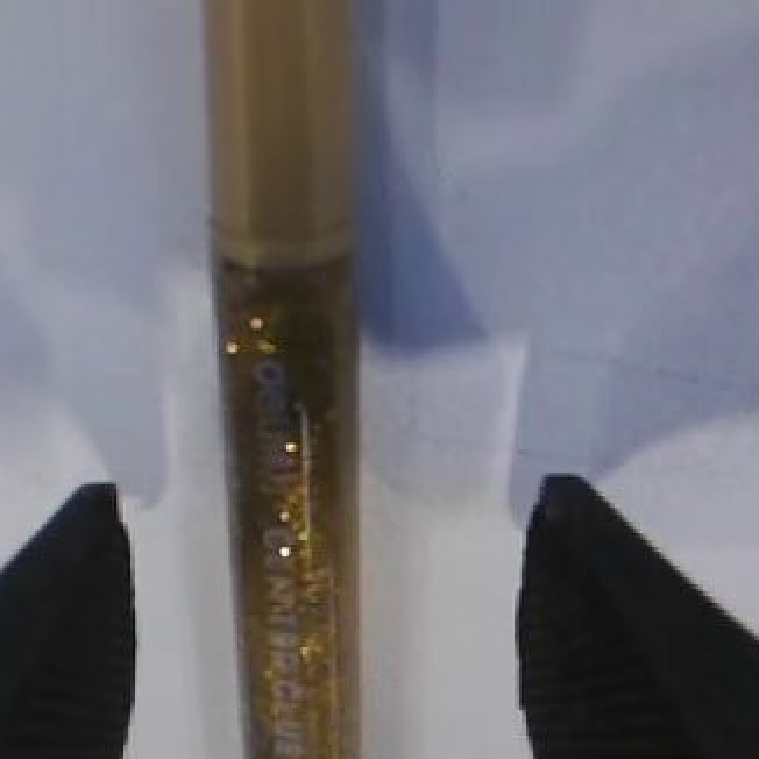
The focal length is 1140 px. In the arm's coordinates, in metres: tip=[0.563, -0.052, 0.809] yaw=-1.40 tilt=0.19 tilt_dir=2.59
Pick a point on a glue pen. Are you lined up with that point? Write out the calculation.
Glue pen: pixel (285, 434)
Spot straight below the gripper: (320, 511)
Gap right in the image ≈ -0.003 m
Gap up in the image ≈ 0.011 m
Image right, in the arm's axes = (cos(yaw), sin(yaw)) = (cos(-1.40), sin(-1.40)) = (0.170, -0.985)
Image up, in the arm's axes = (-sin(yaw), cos(yaw)) = (0.985, 0.170)
Move = gap right × image right + gap up × image up = -0.003 × (0.170, -0.985) + 0.011 × (0.985, 0.170) = (0.010, 0.005) m
Target = tip + move = (0.563, -0.052) + (0.010, 0.005) = (0.573, -0.047) m
Distance to move = √(0.010² + 0.005²) = 0.011 m
Lined up (within 0.02 m)? 0.011 < 0.02, so yes
